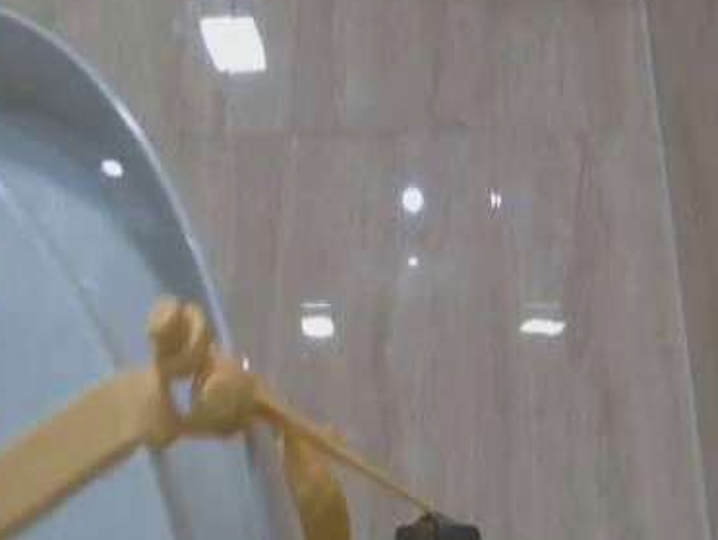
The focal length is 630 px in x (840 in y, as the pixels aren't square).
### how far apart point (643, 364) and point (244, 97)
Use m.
0.521 metres.

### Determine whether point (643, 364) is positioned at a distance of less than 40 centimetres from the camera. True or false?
False.

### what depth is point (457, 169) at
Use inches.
29.1 inches.

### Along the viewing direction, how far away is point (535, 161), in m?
0.731 metres.

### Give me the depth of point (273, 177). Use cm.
75.8 centimetres.

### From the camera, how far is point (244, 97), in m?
0.795 metres.

